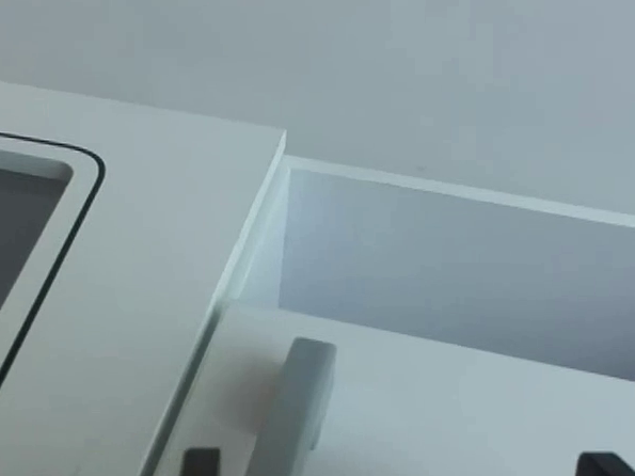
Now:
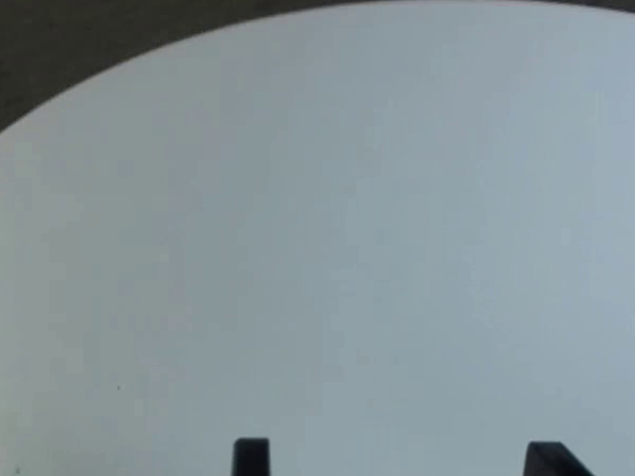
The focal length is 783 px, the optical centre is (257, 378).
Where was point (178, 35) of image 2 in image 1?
out of view
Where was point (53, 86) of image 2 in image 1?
out of view
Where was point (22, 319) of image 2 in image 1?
out of view
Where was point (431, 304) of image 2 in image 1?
out of view
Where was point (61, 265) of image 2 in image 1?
out of view
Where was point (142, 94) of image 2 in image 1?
out of view
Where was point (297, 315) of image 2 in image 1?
out of view
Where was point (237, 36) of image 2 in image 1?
out of view
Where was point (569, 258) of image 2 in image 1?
out of view
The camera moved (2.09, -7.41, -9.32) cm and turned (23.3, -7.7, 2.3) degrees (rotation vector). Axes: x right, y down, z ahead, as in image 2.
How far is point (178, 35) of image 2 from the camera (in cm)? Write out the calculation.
Match in image 1: out of view, so can't triangulate
Depth ~ 117.1 cm
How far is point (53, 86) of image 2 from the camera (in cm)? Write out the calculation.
Match in image 1: out of view, so can't triangulate
Depth ~ 126.7 cm
